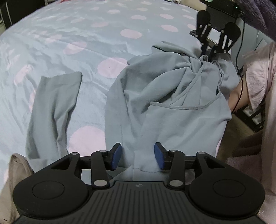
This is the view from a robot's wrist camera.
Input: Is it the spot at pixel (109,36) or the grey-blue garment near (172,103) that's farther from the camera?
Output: The spot at pixel (109,36).
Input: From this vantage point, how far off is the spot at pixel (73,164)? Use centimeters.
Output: About 7.3 cm.
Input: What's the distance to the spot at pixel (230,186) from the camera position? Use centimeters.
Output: About 4.7 cm.
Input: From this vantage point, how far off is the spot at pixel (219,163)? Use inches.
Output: About 2.9 in.
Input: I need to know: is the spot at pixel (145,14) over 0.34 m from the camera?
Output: Yes.
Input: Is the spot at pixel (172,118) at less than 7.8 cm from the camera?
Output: No.
